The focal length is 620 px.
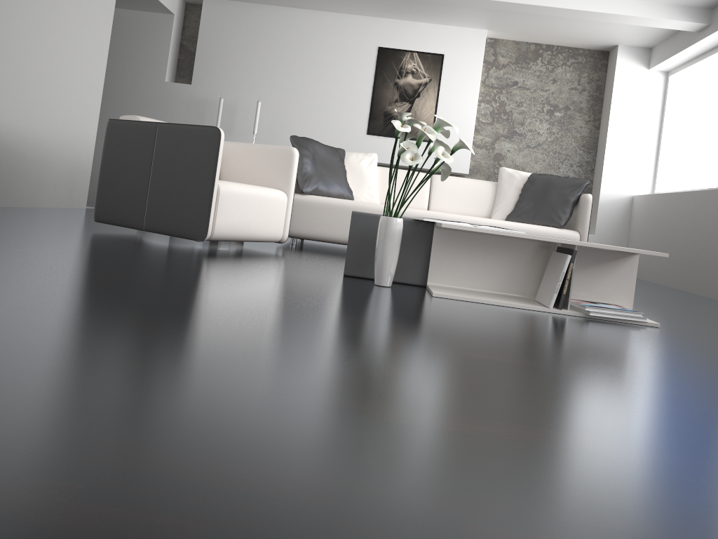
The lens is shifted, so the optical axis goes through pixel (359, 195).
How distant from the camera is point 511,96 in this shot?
7.15 m

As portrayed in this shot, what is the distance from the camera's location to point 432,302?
244 cm

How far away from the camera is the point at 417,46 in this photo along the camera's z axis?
22.8ft

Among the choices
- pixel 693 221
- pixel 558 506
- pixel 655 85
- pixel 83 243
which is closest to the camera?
pixel 558 506

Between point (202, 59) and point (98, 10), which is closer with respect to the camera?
point (98, 10)

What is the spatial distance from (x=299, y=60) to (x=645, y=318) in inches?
205

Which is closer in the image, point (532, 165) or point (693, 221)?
point (693, 221)

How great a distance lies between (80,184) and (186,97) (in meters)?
1.94

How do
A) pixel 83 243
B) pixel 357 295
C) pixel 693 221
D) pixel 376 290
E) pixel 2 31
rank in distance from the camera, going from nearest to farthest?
pixel 357 295, pixel 376 290, pixel 83 243, pixel 2 31, pixel 693 221

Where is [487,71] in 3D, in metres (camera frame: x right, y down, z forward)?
(1.49, -1.43, 7.17)

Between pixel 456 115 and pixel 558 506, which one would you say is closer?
pixel 558 506

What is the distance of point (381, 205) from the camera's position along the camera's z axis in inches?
177

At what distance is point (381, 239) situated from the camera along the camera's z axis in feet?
9.03

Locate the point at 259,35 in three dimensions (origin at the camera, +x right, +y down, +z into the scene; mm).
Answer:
(-1142, -1826, 7058)

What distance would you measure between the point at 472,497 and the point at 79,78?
5356mm

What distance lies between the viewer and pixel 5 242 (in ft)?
8.32

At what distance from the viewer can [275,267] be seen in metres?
2.93

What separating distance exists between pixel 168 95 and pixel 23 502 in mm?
6906

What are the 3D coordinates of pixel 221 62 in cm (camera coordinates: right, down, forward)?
(-158, -153, 708)

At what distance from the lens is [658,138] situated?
6.76 meters

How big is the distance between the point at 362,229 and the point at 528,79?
4839 millimetres

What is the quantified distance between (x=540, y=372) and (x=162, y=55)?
6580mm

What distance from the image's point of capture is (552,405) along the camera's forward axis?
3.96 ft
